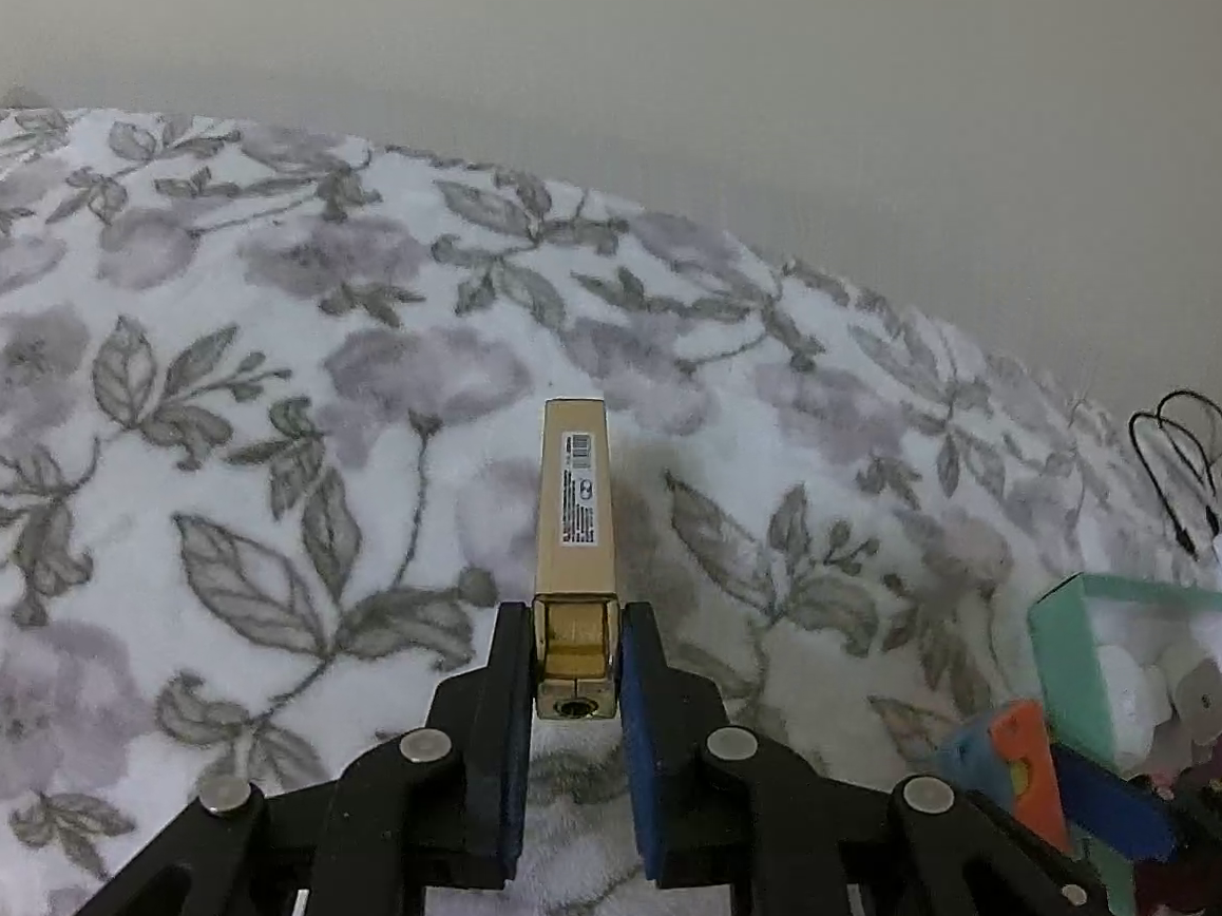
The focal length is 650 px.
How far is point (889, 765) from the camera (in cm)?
16.0
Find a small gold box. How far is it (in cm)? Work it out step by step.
Position in the image: (572, 542)
Edge pixels: (537, 559), (614, 559)
Apparent span = 614 − 537 = 77 px
Physical span ≈ 1.4 cm
Distance = focal length × physical span ÷ apparent span = 650 × 1.4 ÷ 77 = 11.8 cm
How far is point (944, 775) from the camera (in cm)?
13.3
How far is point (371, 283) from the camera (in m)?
0.231
